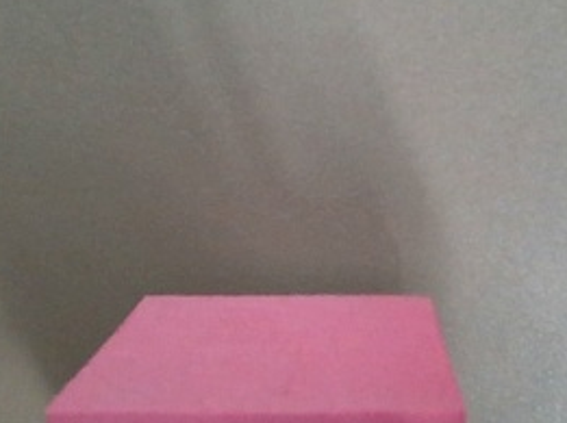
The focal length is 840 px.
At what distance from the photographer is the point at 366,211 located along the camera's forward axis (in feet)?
0.60

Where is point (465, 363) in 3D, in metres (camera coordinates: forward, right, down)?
(0.185, 0.041, 0.034)

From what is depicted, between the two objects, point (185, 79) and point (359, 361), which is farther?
point (185, 79)

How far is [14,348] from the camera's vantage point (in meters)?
0.19

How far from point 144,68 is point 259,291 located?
0.178ft

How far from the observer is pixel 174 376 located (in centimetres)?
13.0

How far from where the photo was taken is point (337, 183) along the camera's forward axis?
18.1 cm

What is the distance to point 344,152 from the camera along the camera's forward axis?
0.18 metres

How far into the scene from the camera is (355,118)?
0.586 ft

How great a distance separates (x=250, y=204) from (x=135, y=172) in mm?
26

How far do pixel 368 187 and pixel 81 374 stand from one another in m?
0.08

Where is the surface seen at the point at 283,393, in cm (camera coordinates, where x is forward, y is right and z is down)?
(12.1, 0.0, 2.6)

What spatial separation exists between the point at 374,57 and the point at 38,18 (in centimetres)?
7.2

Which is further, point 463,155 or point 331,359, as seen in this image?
point 463,155

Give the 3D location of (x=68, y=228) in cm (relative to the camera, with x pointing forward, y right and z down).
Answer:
(18.8, -4.7, 0.4)

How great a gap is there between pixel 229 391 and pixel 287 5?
88 millimetres

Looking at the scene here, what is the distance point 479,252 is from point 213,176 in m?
0.06

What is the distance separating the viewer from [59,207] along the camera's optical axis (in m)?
0.19

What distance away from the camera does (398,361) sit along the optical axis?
0.14m

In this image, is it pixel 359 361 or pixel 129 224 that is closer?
pixel 359 361

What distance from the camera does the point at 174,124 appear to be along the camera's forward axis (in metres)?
0.18
